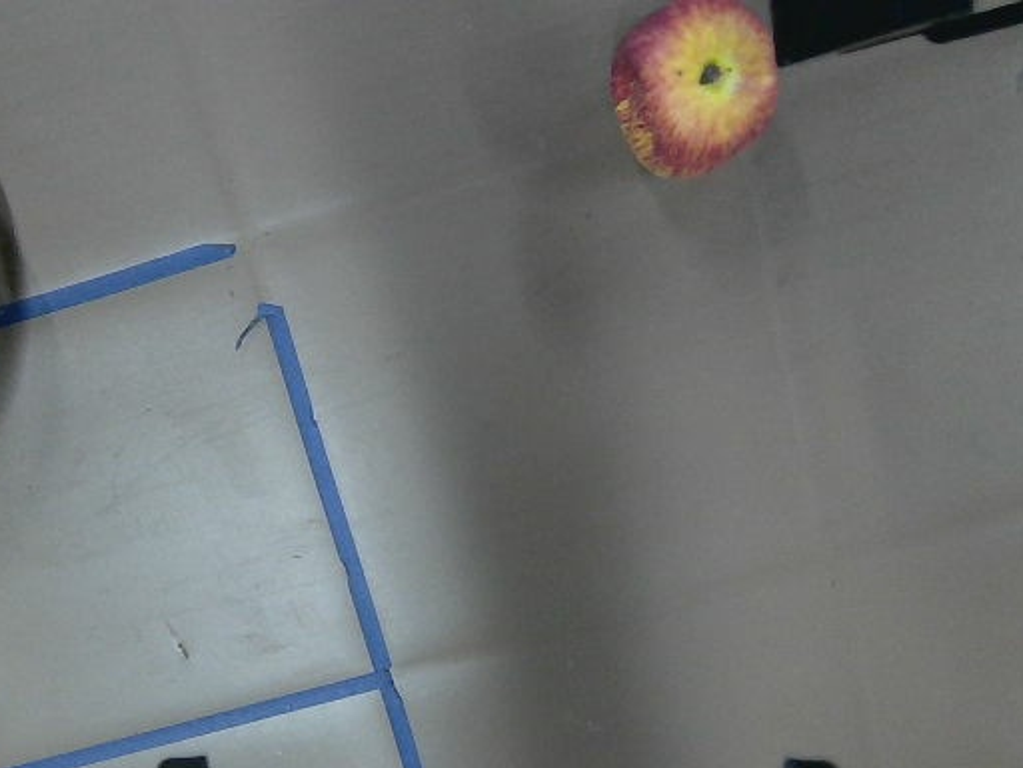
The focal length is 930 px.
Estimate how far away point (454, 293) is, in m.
0.453
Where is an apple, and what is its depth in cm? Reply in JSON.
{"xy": [694, 71], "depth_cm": 37.0}
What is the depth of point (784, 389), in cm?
45.9
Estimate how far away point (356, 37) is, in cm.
43.0
